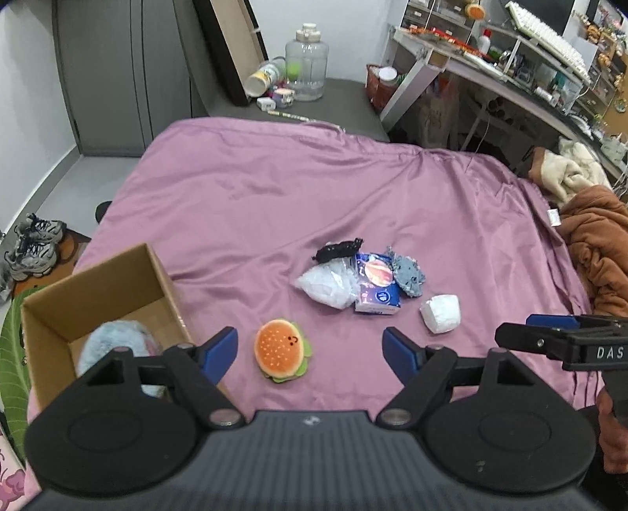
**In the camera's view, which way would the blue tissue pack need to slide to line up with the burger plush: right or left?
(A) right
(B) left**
(B) left

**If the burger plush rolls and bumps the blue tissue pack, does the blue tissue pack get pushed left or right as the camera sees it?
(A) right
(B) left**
(A) right

